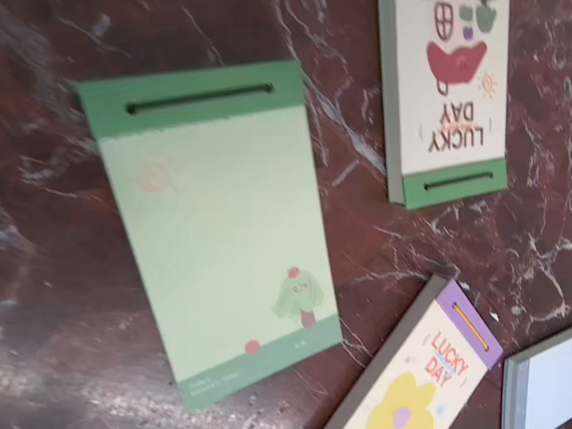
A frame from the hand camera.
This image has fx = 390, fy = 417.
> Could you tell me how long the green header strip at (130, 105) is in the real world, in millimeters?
90
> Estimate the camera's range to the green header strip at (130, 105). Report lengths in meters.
0.152
